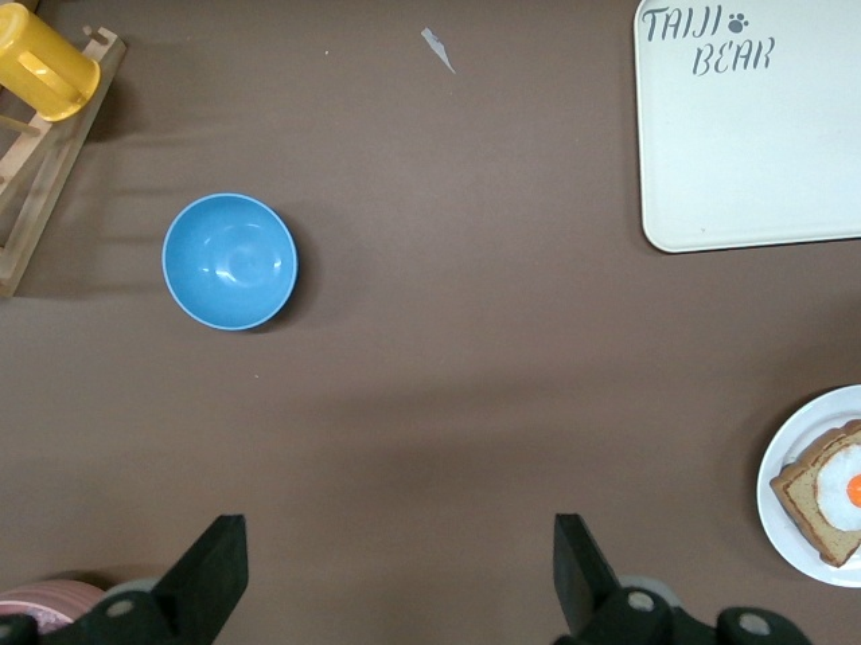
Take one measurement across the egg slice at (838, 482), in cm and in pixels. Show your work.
Physical size ≈ 8.0 cm
Edge pixels: (838, 452), (838, 528)
Apparent size = 528 - 452 = 76 px
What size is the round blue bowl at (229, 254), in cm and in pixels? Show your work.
Physical size ≈ 13.5 cm
Edge pixels: (230, 194), (230, 329)
Apparent size = 329 - 194 = 135 px
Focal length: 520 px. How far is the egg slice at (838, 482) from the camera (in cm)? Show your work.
Depth = focal length * physical size / apparent size = 520 * 8.0 / 76 = 54.7 cm
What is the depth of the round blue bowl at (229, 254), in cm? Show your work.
Depth = focal length * physical size / apparent size = 520 * 13.5 / 135 = 52.0 cm
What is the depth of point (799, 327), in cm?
55.4
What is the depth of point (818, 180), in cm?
53.7
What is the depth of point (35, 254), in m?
0.563
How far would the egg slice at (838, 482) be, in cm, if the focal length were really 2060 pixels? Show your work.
Depth = focal length * physical size / apparent size = 2060 * 8.0 / 76 = 216.8 cm
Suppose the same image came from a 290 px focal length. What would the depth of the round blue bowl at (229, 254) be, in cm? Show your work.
Depth = focal length * physical size / apparent size = 290 * 13.5 / 135 = 29.0 cm
